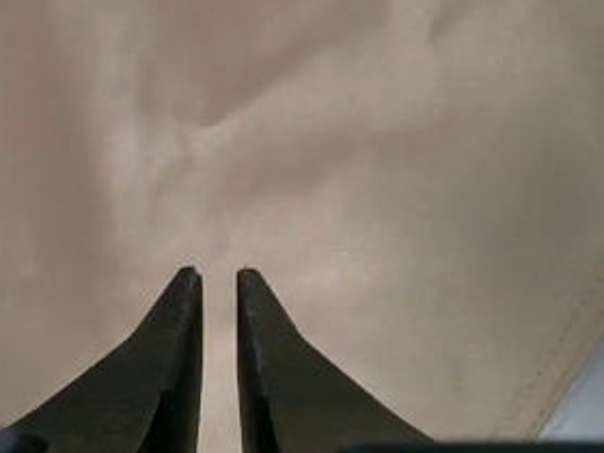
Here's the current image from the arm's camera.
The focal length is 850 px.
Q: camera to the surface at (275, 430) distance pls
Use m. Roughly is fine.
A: 0.08
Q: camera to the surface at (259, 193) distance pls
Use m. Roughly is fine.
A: 0.22
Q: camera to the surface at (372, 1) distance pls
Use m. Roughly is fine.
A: 0.20
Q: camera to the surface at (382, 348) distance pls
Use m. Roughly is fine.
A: 0.21
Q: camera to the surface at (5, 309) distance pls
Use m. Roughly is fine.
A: 0.27
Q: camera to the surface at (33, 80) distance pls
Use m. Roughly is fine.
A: 0.25
